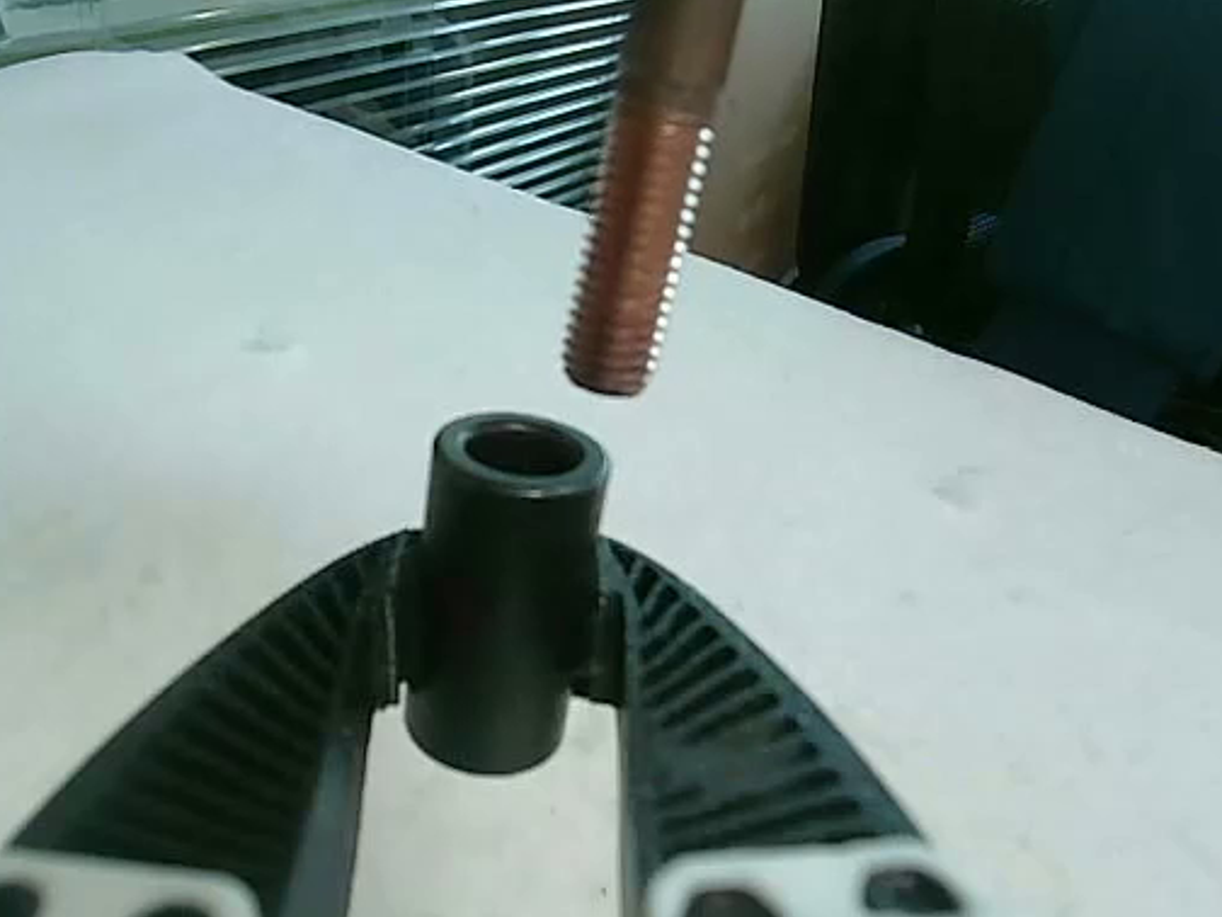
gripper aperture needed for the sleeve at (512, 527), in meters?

0.02 m

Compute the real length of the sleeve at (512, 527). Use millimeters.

43 mm

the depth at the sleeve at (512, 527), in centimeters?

12 cm

